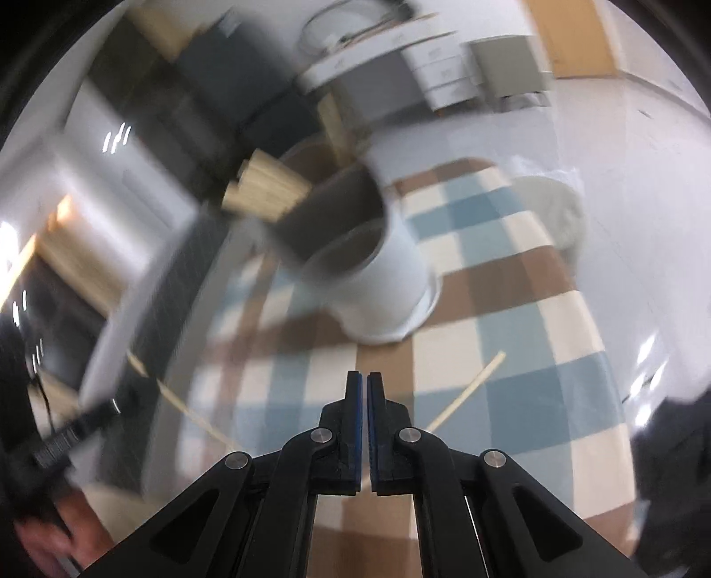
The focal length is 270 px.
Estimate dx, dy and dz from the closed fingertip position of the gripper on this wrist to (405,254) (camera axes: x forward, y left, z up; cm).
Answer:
(8.0, -3.3, 7.9)

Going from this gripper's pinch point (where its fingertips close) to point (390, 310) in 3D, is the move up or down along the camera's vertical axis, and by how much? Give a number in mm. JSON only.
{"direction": "up", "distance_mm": 35}

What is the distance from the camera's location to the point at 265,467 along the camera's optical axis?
71 mm

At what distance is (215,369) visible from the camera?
1.335 ft

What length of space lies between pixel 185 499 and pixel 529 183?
729 millimetres

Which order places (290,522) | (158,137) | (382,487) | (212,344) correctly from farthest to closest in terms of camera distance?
(158,137), (212,344), (382,487), (290,522)

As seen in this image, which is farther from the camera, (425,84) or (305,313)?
(425,84)

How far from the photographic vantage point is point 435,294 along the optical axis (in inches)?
10.12

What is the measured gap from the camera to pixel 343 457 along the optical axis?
0.077 meters

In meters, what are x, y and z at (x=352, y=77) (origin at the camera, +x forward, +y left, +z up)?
(1.510, 0.077, 1.733)

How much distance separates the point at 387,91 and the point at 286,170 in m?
2.083

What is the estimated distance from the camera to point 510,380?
19.0 cm

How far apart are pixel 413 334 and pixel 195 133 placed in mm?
2136

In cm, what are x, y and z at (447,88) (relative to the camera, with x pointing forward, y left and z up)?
(121.2, -52.2, 135.0)

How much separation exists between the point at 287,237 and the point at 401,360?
15.4cm

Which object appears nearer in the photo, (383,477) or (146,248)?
(383,477)

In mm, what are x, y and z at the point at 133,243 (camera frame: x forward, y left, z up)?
(1873, 2186, 619)

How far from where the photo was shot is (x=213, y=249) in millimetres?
1048

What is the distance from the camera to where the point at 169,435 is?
61.6cm

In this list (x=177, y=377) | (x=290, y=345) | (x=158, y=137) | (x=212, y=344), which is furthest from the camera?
(x=158, y=137)

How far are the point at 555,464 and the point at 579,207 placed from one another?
1.709 ft

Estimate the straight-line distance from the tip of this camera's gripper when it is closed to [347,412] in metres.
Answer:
0.031

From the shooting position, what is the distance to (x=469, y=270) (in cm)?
27.0

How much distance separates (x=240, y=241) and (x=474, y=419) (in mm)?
1241

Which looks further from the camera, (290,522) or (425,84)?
(425,84)

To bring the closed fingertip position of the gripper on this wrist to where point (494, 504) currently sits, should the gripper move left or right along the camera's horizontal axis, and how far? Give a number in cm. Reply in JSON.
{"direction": "right", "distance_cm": 3.4}

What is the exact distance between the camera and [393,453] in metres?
0.079
